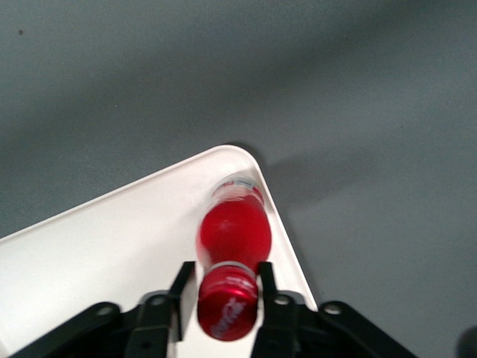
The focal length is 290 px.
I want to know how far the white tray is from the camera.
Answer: 31.4 cm
